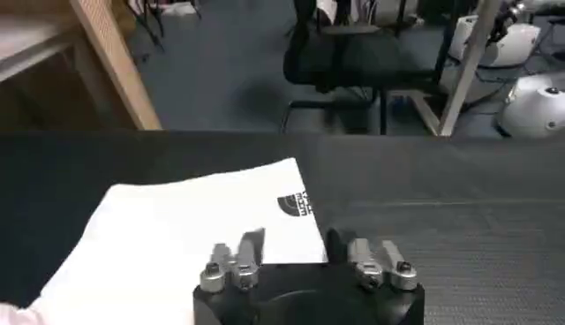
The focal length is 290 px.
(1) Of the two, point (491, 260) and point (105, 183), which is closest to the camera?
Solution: point (491, 260)
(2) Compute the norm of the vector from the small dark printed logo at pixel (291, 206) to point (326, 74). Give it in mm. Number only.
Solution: 1079
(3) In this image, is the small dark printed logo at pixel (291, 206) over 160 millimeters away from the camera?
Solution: yes
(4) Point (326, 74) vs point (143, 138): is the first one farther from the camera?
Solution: yes
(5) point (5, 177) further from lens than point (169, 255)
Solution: yes
